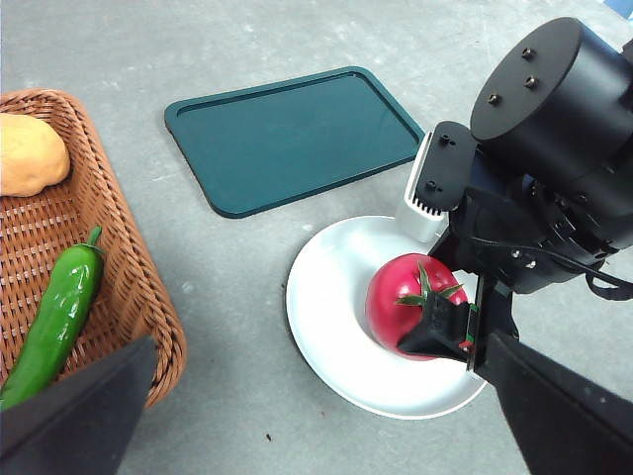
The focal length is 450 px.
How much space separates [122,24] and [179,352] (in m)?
0.457

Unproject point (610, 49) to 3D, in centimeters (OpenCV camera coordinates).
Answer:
(12.7, -8.3, 19.9)

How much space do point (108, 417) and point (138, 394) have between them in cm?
1.3

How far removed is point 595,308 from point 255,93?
0.425 metres

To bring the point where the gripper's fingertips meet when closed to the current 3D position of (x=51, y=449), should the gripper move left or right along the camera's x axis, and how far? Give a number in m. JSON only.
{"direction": "left", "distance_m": 0.051}

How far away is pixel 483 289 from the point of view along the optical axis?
290mm

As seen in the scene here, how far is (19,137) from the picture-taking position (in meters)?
0.345

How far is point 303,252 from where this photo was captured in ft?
1.292

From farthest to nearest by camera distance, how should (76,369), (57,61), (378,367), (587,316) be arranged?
(57,61), (587,316), (378,367), (76,369)

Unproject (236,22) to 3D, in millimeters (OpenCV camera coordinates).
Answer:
(-116, -288, 601)

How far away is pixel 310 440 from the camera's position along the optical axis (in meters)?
0.326

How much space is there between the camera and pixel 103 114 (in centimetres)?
46.5

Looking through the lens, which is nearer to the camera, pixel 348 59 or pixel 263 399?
pixel 263 399

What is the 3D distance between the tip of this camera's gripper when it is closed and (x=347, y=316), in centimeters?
26.3

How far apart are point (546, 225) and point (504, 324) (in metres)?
0.067

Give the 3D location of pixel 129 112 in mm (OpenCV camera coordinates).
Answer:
(-204, -132, 473)

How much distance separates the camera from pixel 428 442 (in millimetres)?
341

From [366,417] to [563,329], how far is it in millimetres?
213

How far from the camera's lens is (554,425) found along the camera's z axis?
92 millimetres

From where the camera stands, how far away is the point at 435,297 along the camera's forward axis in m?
0.298

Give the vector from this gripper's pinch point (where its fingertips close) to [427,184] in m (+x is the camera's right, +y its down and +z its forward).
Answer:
(0.058, -0.060, 0.133)

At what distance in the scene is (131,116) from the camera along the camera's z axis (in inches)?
18.54

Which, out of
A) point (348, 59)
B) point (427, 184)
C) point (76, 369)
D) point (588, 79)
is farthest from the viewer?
point (348, 59)

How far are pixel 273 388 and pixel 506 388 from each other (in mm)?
258

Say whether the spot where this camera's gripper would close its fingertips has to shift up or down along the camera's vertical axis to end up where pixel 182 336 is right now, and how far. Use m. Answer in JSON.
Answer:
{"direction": "down", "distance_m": 0.034}

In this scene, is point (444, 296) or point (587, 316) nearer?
point (444, 296)

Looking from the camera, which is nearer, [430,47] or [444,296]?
[444,296]
